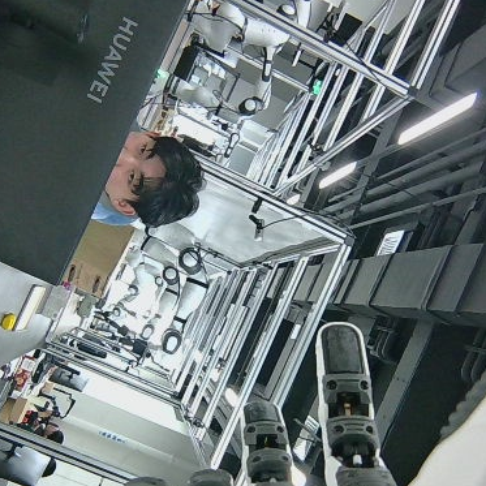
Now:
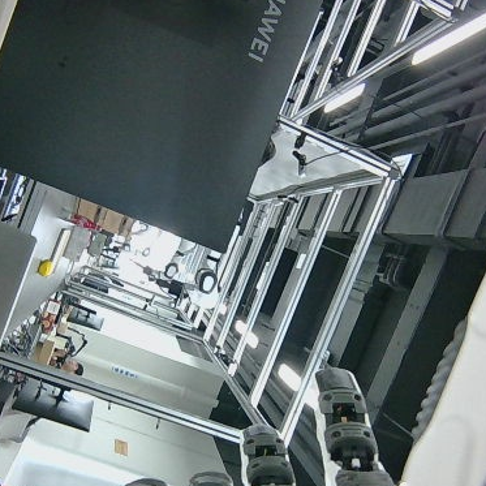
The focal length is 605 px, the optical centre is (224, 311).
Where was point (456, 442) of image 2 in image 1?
on the gripper
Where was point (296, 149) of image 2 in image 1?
[253, 213]
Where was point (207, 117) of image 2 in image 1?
[45, 153]
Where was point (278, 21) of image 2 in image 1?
[119, 65]
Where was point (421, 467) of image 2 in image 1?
on the gripper
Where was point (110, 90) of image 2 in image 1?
out of view
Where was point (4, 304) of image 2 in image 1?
out of view
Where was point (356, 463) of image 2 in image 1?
on the gripper
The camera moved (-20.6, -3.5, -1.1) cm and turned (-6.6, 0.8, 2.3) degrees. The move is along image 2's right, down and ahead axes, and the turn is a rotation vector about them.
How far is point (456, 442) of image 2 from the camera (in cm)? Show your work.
In image 1: it moves with the camera, so can't triangulate
Estimated depth ≈ 7.3 cm
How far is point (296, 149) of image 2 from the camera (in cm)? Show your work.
In image 1: (253, 213)
Lens distortion: small
With the camera's turn undone = (253, 213) rotated by (6.6, -0.8, -2.3) degrees = (240, 139)
Parallax in x = 240 - 296 = -56 px
Pixels from centre = 240 - 224 = 16 px
Depth = (focal length * move right - pixels from centre * move ahead) / parallax = (605 * (-20.6) - 16 * (-1.1)) / (-56) = (-12463 - (-17.6)) / (-56) = -12445.4 / (-56) = 222.2 cm
